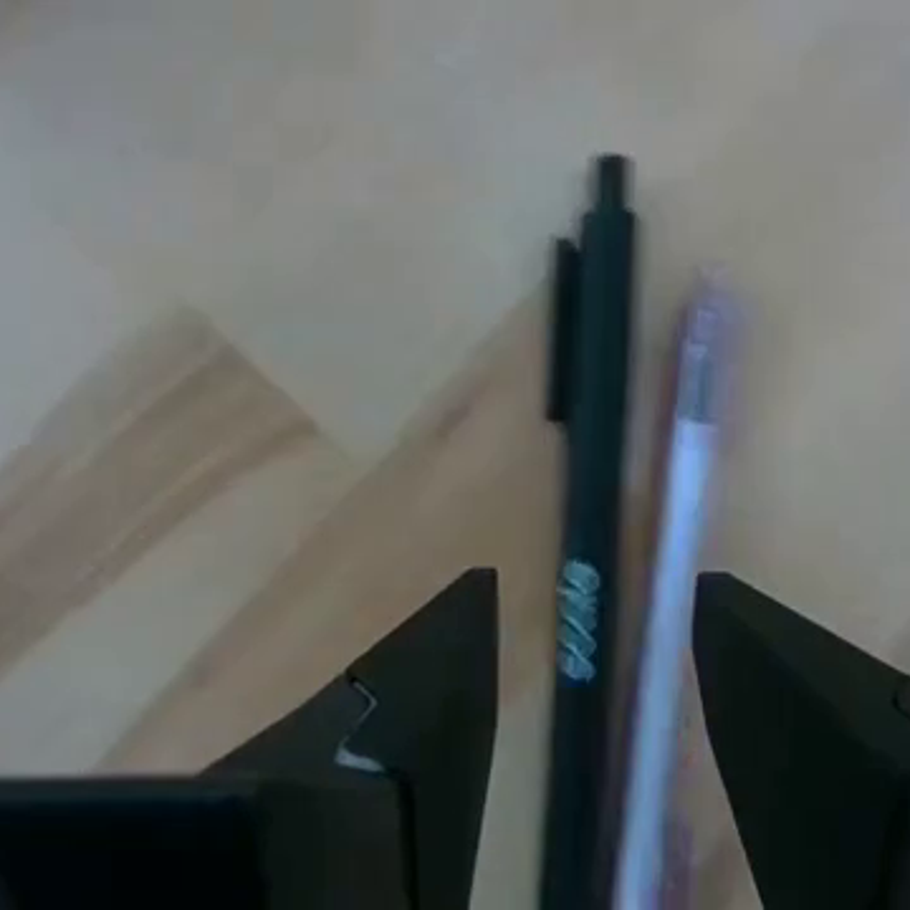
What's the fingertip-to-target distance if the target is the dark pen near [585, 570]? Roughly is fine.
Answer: ~2 cm.
